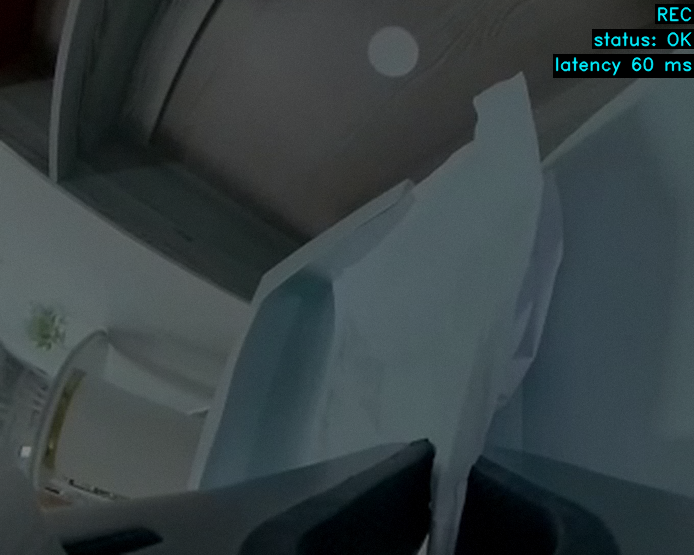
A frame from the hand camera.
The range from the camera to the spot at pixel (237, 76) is 32.1 cm.
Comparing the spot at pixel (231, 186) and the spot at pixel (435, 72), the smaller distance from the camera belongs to the spot at pixel (435, 72).
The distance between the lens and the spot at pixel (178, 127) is 38.7 cm.
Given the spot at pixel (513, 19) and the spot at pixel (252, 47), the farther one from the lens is the spot at pixel (252, 47).
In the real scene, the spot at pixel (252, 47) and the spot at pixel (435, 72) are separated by 19.2 cm, point to point.
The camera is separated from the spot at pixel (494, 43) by 23.2 cm.
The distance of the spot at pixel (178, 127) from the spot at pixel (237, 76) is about 12.0 cm.
